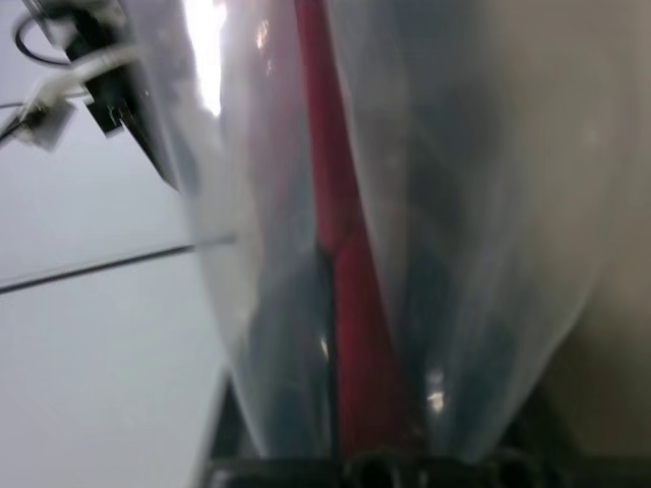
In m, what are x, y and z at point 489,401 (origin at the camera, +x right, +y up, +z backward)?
(0.028, -0.027, -0.069)

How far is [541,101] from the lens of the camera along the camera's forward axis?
13.9 cm

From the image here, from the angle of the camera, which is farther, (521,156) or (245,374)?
(521,156)

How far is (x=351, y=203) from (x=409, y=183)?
0.271 feet

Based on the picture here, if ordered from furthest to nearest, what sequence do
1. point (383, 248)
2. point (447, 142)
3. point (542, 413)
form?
point (447, 142) > point (383, 248) > point (542, 413)

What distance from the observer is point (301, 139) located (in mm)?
134

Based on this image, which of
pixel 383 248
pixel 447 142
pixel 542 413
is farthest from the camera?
pixel 447 142

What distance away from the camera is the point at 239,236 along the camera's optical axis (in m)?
0.207

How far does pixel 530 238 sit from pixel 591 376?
4.6cm

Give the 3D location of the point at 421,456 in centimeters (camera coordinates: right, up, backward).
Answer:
(1.4, -3.0, -5.6)

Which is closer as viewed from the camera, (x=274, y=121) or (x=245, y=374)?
(x=245, y=374)

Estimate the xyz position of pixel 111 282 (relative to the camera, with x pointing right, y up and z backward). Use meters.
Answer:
(-0.501, -0.082, -0.936)

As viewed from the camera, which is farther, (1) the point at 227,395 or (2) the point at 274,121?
(2) the point at 274,121

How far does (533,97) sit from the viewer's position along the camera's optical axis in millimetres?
141

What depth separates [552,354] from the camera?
10.9cm

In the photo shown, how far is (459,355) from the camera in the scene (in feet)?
0.257

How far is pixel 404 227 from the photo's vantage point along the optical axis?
0.143 metres

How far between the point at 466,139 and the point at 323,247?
0.104m

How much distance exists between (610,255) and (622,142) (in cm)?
3.4

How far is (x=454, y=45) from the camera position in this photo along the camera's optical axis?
15.6 centimetres

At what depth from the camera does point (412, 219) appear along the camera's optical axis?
146 millimetres

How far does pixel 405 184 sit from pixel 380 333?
10.0cm
